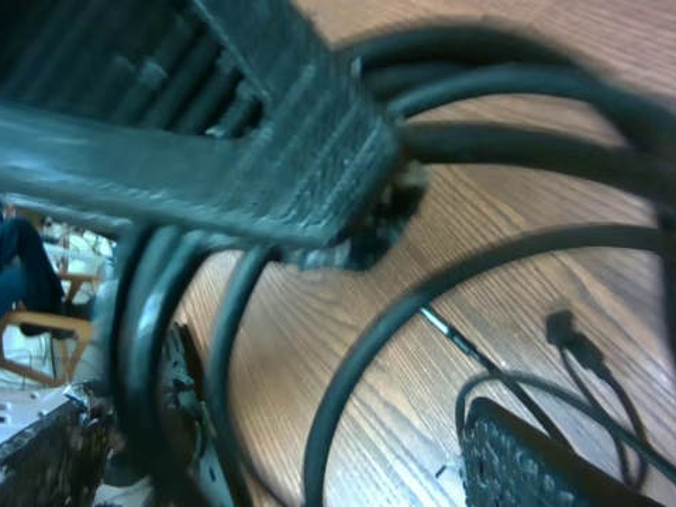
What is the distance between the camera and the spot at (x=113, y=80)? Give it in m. Depth: 0.060 m.
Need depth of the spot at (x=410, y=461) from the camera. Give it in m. That's 0.367 m.
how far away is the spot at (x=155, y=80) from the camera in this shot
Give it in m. I'd say 0.059 m.
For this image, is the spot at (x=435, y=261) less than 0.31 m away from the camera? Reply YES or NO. NO.
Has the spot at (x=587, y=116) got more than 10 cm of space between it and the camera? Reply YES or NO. YES.
